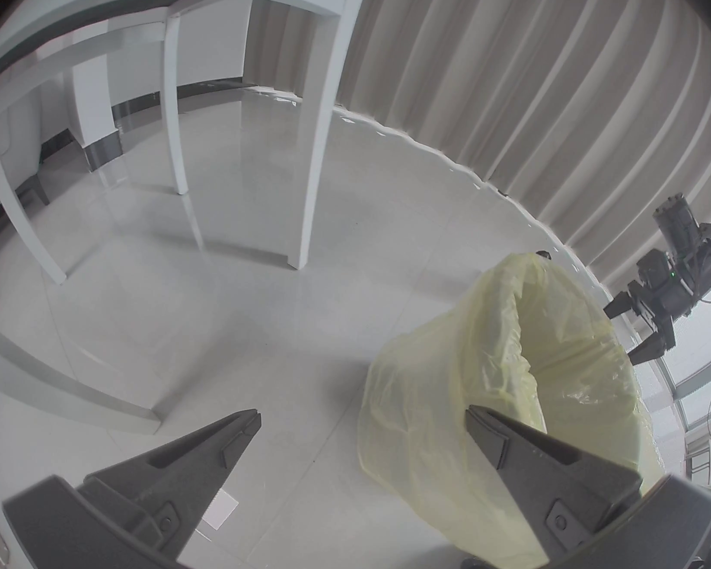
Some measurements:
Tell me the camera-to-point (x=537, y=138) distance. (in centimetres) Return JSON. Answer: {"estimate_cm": 80.0}
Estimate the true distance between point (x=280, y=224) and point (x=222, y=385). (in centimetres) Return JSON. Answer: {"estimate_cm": 32.9}
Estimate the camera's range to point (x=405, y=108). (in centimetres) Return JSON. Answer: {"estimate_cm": 104.8}
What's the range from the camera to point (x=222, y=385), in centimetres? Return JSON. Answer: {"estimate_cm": 24.7}
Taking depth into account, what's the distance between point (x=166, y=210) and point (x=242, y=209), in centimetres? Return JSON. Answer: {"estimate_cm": 18.0}
